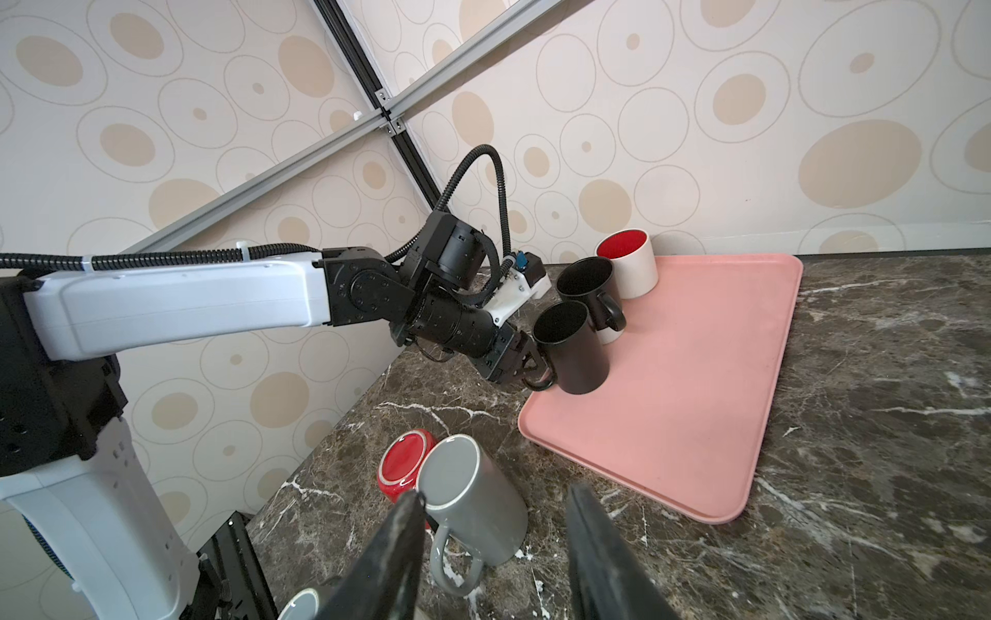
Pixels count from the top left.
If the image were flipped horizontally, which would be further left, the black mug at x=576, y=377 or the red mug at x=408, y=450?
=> the black mug
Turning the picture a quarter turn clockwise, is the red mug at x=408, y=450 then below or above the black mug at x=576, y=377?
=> above
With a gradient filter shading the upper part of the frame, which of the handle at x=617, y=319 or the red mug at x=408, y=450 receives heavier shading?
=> the handle
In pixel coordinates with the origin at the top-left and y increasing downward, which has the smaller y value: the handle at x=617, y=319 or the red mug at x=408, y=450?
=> the handle
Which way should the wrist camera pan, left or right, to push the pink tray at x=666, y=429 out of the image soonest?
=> left
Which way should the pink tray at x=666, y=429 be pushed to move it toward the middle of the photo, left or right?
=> left
